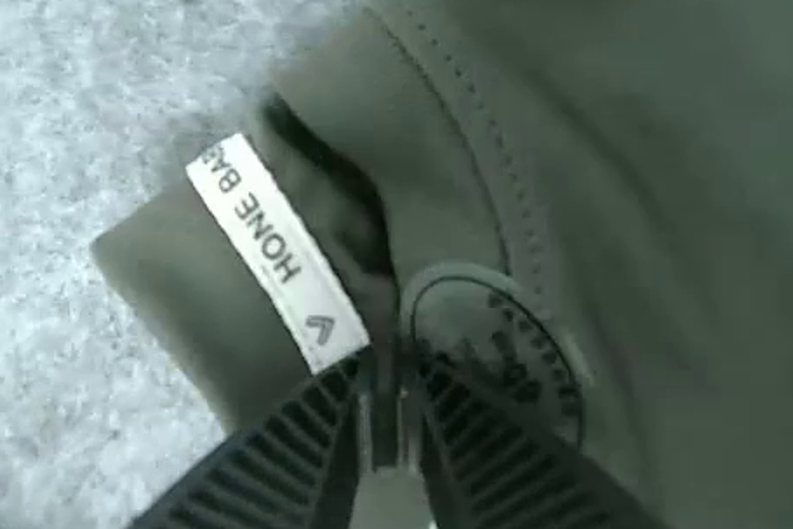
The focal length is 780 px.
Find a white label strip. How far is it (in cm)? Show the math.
Pixel: (240, 192)
Endpoints: (212, 148), (345, 355)
Apparent span = sqrt((345 - 212)**2 + (355 - 148)**2) = 246 px
True span ~ 4.0 cm
Distance = focal length * true span / apparent span = 780 * 4.0 / 246 = 12.7 cm
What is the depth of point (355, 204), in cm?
12.9
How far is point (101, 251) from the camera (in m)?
0.138
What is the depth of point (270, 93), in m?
0.133
